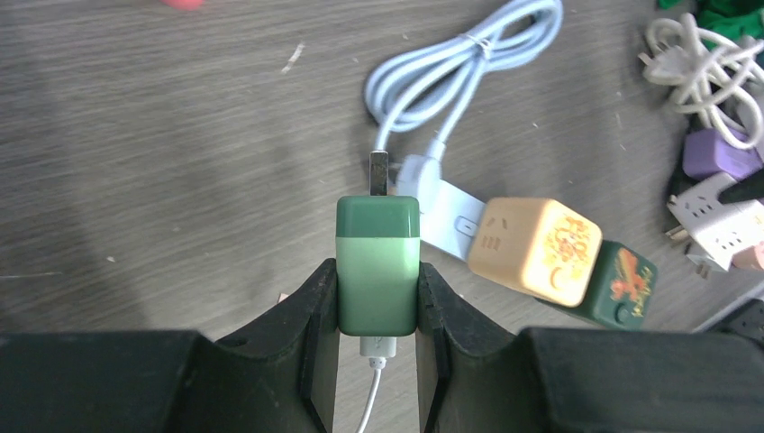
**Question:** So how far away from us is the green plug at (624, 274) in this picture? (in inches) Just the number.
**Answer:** 10.4

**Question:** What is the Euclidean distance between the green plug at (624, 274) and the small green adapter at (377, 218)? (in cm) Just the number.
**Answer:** 22.3

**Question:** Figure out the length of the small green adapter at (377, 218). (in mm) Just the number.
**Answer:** 43

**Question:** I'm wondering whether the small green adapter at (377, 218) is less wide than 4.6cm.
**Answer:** yes

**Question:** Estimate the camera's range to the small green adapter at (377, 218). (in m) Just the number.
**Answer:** 0.120

